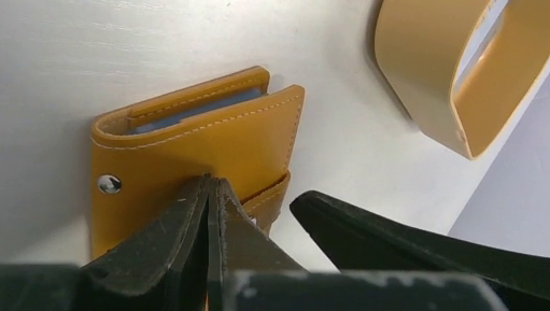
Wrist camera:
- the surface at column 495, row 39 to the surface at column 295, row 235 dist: 199 mm
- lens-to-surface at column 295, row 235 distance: 279 mm
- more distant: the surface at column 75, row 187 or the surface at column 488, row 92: the surface at column 488, row 92
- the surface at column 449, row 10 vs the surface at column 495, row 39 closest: the surface at column 449, row 10
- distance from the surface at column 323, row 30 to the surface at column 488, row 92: 207 mm
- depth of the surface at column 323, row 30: 183 mm
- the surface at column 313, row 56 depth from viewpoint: 188 mm
